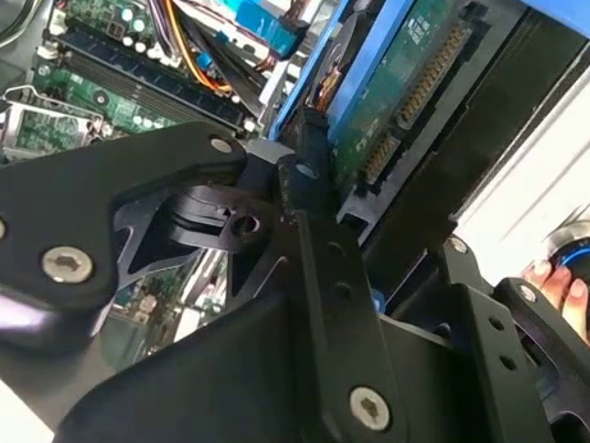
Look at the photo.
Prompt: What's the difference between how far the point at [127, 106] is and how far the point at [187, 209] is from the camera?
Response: By about 0.280 meters.

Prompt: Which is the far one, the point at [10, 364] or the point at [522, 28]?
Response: The point at [522, 28] is further away.

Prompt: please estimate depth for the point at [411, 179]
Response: 0.107 meters.

